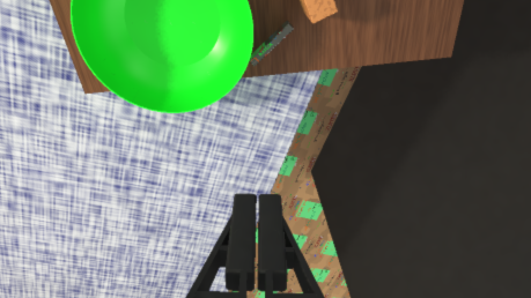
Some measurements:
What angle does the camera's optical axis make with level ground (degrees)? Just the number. 56
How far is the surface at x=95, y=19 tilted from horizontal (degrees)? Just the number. 54
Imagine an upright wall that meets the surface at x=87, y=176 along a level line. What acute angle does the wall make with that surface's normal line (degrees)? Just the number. 0
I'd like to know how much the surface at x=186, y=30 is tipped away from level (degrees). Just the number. 0
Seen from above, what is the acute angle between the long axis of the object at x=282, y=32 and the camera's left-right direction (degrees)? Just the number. 43
